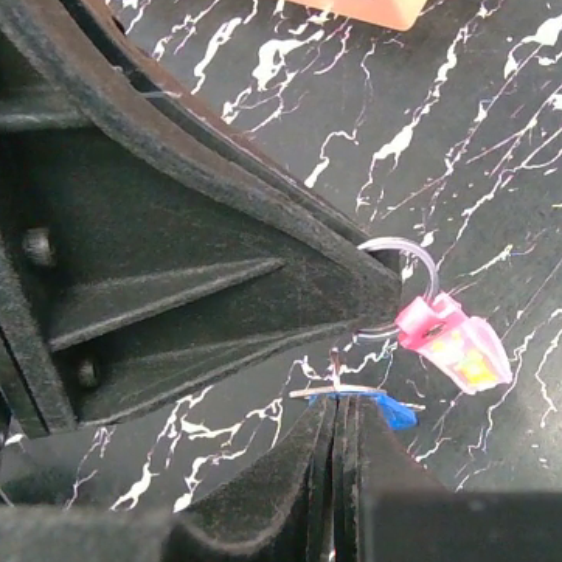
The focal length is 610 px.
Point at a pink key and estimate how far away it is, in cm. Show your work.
Pixel: (461, 345)
Opposite edges: (440, 368), (477, 317)
Size in pixels = √((477 − 440)² + (368 − 317)²) = 63 px
Physical size ≈ 1.8 cm
Depth = focal length × physical size / size in pixels = 610 × 1.8 / 63 = 17.4 cm
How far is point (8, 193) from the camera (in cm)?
9.6
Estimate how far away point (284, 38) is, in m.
0.426
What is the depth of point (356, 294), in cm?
14.2
